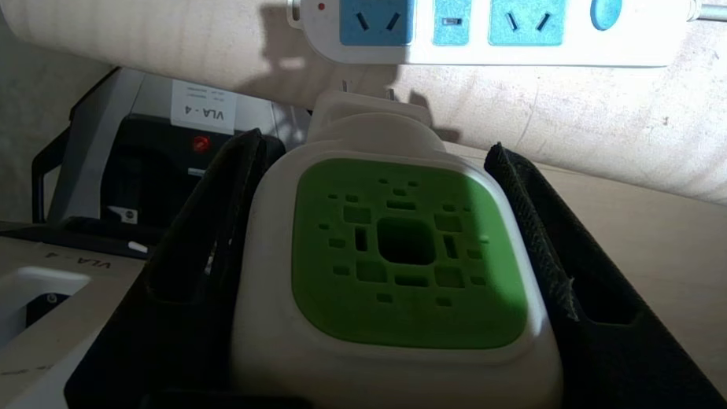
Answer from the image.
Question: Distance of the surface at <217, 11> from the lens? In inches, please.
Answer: 9.5 inches

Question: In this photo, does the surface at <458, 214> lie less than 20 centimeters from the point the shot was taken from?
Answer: yes

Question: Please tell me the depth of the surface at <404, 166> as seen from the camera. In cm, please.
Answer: 10.1 centimeters

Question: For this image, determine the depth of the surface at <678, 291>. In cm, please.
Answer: 112.4 centimeters

